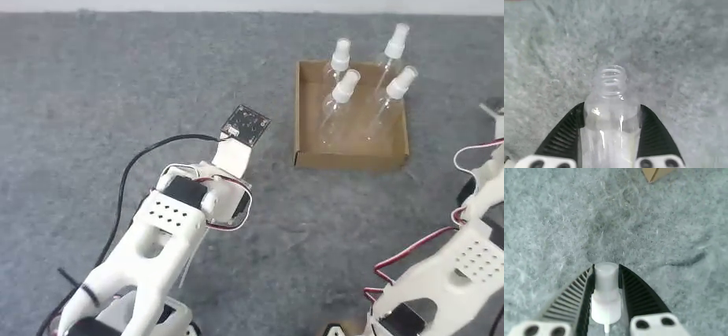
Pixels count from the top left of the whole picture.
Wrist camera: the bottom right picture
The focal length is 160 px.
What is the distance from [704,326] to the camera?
171 millimetres

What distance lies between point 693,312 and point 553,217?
18.0 cm

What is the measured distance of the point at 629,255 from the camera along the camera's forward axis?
0.546 ft

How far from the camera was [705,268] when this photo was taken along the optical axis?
16.6 centimetres

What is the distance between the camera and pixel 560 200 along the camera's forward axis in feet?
0.54

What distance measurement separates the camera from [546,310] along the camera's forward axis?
8.5 centimetres

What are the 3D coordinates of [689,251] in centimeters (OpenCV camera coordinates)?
(7.8, -0.2, 16.6)

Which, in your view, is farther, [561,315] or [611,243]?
[611,243]

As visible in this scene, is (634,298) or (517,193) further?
(517,193)

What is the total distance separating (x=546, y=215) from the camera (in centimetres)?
16.8

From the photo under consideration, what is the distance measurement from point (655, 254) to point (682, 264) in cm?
3.0

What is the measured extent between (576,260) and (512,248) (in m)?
0.07

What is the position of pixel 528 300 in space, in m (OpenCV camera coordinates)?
(-0.095, 0.052, 0.174)

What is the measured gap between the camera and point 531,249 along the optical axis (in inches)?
6.76

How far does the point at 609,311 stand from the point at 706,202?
0.479 ft

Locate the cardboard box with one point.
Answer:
(656, 173)

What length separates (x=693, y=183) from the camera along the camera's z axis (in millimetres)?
165

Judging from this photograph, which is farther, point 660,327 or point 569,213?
point 569,213
